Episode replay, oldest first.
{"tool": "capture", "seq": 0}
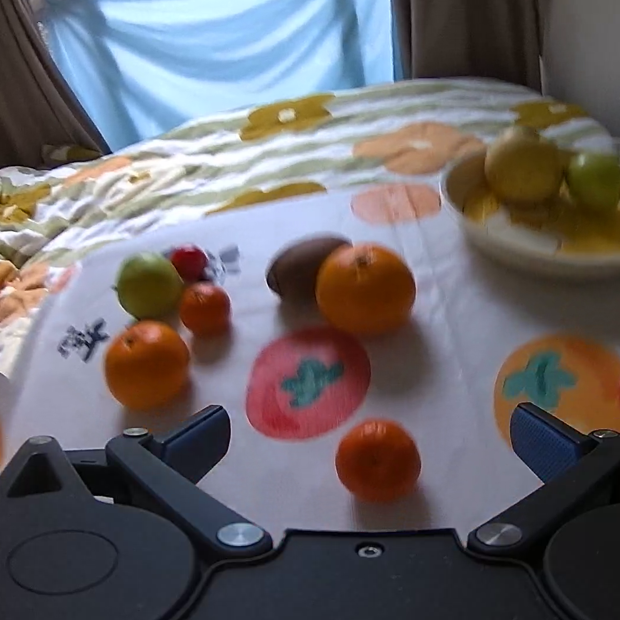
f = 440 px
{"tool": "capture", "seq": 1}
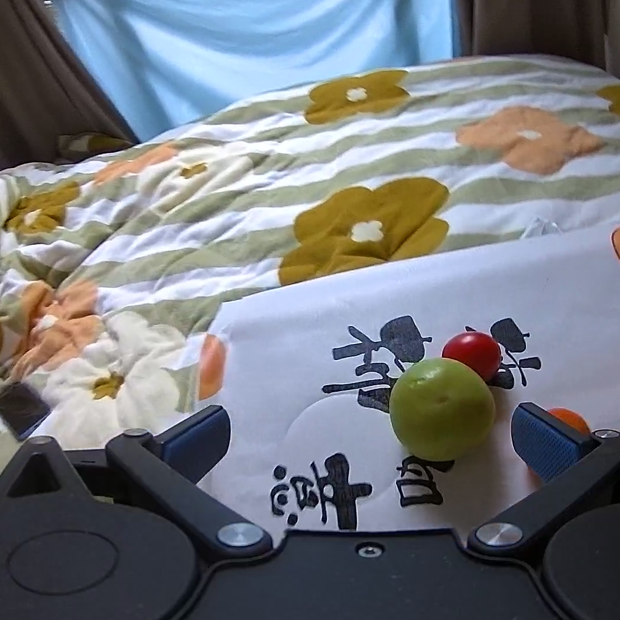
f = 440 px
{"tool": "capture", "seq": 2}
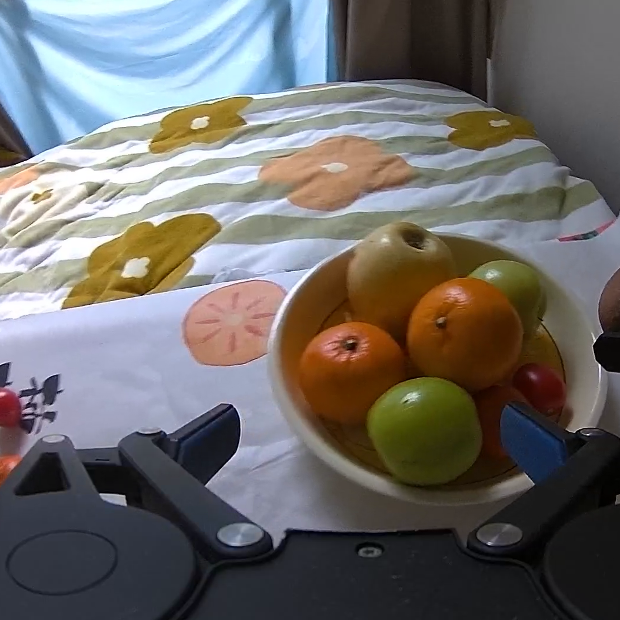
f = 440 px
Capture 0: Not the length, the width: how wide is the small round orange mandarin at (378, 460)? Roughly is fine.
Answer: about 4cm
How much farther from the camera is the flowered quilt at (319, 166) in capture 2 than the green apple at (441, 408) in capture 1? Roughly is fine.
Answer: 63cm
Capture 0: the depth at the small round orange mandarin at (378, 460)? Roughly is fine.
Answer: about 19cm
